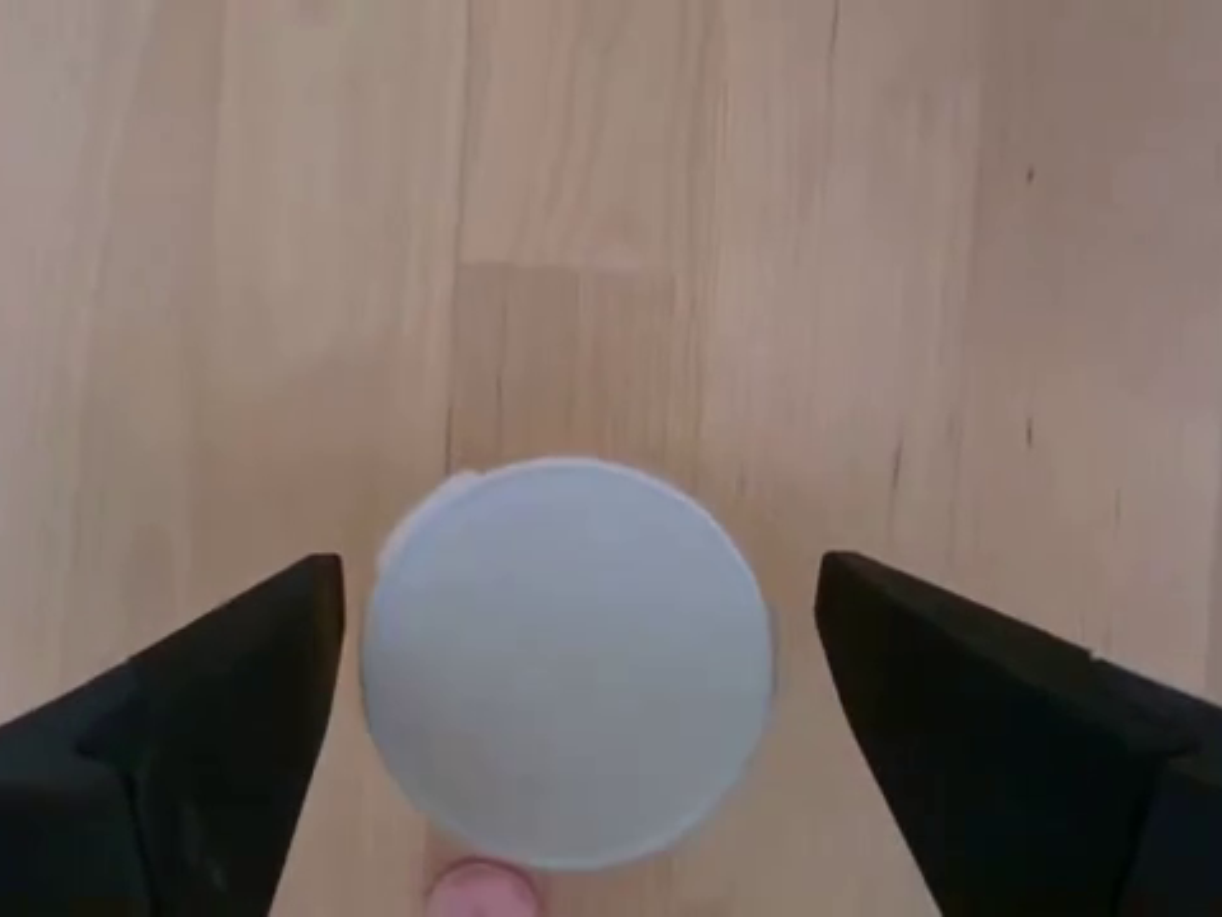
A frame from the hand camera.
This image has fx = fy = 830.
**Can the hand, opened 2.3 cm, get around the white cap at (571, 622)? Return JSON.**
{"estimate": false}

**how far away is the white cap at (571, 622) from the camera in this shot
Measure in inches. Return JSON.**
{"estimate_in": 3.4}

